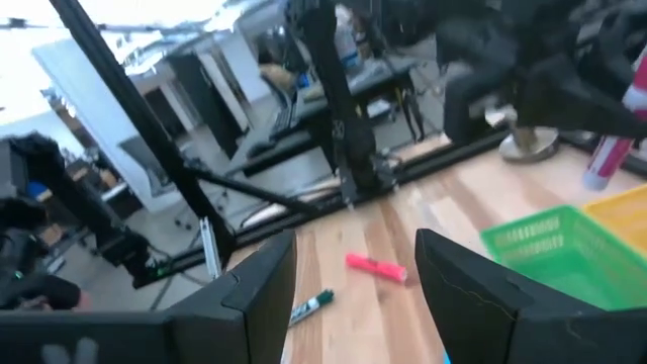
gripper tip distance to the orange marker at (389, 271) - 41 cm.
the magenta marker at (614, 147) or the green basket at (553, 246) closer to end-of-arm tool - The magenta marker.
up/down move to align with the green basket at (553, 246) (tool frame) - Down by 16 cm.
